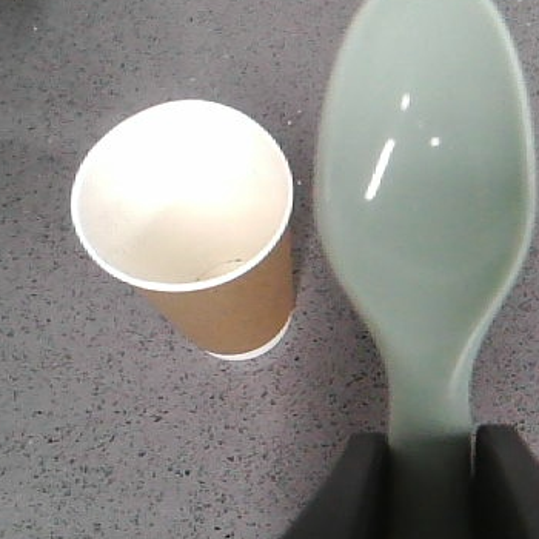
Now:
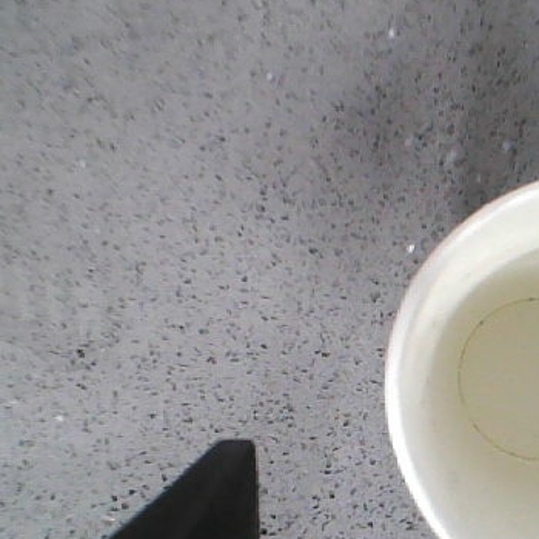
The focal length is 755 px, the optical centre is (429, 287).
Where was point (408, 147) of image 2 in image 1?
hidden
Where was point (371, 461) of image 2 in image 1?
[129, 379]
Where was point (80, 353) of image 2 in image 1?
out of view
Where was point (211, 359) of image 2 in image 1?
[10, 332]
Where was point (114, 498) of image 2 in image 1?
out of view
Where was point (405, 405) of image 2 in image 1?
[87, 220]
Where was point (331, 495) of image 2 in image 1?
[100, 406]
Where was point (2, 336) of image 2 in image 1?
out of view
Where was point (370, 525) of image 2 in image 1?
[129, 421]
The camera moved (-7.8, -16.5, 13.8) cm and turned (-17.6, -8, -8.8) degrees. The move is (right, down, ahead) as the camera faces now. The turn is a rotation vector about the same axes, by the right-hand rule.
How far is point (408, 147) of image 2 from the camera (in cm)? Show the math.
Match in image 1: hidden, so can't triangulate
Depth by eye ≈ 29.7 cm
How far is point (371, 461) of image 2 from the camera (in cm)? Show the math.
Match in image 1: (129, 379)
Lens distortion: small
Corrected for the turn = (129, 379) rotated by (17.6, 8, 8.8) degrees = (249, 108)
Disparity in y = 108 − 461 = -353 px
Pixels from centre = 108 − 287 = -179 px
Depth = (focal length × move down − pixels from centre × move ahead) ÷ disparity = (755 × (-16.5) − (-179) × 13.8) ÷ (-353) = (-12457.5 − (-2470.2)) ÷ (-353) = -9987.3 ÷ (-353) = 28.3 cm
